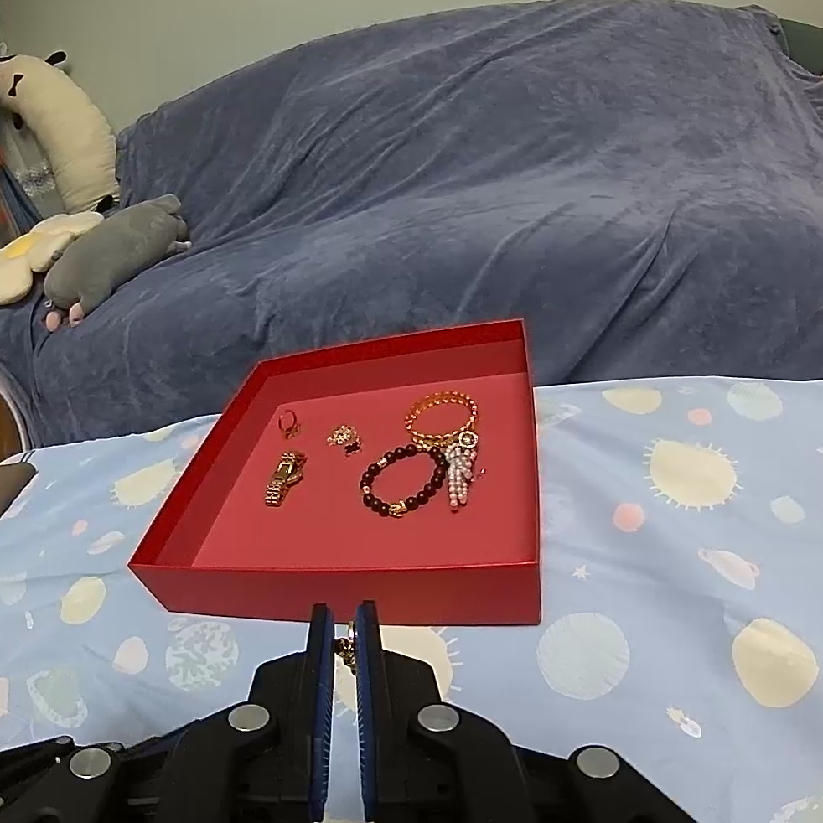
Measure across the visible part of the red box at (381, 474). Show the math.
Actual size: about 24.7 cm
Opposite edges: (177, 480), (537, 471)
Size in the image = sqrt((537 - 177)^2 + (480 - 471)^2) = 360 px
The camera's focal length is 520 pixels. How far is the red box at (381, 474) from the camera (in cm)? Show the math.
Distance from the camera = focal length * actual size / size in the image = 520 * 24.7 / 360 = 35.7 cm
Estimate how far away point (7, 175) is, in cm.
126.4
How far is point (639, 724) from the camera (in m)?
0.18
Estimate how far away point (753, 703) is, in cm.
16.3
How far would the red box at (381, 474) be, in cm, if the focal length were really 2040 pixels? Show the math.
Distance from the camera = focal length * actual size / size in the image = 2040 * 24.7 / 360 = 140.0 cm
